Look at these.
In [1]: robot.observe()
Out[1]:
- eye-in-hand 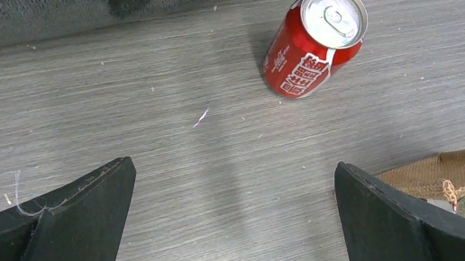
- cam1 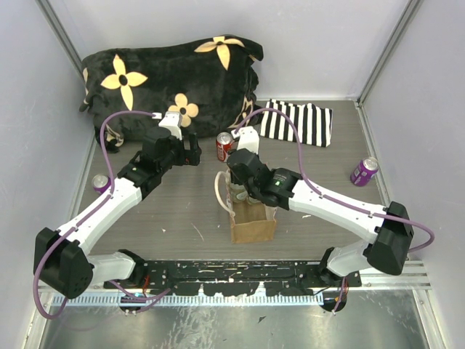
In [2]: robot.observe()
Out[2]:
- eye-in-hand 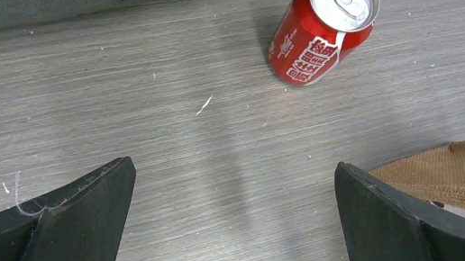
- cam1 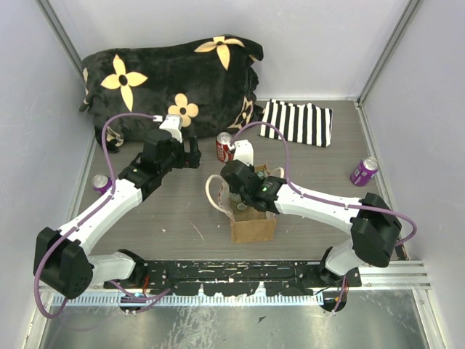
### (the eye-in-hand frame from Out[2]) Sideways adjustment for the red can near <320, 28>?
right 2.4 inches

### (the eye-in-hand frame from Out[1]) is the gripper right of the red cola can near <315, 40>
no

